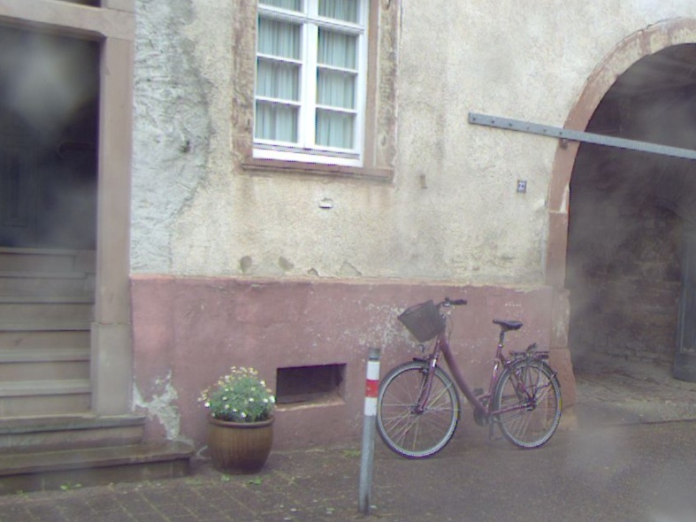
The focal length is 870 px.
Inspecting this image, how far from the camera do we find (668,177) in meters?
11.3

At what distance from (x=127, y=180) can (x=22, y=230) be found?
1928mm

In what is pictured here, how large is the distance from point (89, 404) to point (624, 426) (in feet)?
15.6

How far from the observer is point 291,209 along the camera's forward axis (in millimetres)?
6456

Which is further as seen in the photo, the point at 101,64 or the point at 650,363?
the point at 650,363

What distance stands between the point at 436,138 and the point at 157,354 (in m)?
2.80

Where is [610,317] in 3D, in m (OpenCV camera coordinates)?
(3.76, 0.77, 12.18)

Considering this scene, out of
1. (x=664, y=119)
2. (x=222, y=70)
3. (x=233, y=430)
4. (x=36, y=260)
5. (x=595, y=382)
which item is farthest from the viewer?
(x=664, y=119)

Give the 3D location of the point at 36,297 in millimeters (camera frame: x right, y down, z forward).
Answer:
(-2306, 270, 6643)

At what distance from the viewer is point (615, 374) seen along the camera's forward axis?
10942 mm

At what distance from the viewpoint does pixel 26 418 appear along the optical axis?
5718 millimetres

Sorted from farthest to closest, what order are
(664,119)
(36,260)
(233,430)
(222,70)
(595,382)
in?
(664,119) → (595,382) → (36,260) → (222,70) → (233,430)

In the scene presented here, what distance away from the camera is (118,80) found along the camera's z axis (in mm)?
5883

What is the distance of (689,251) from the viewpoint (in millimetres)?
10908

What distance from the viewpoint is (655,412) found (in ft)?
29.1

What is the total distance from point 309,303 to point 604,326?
7087 millimetres

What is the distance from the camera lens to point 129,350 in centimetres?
585

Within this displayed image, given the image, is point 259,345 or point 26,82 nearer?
point 259,345

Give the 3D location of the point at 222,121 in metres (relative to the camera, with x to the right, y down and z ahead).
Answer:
(-0.87, -0.93, 6.18)

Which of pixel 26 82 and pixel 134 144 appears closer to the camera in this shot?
pixel 134 144

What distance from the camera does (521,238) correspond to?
7577mm

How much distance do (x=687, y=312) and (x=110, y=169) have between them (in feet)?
25.7

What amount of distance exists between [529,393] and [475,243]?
1.30 meters
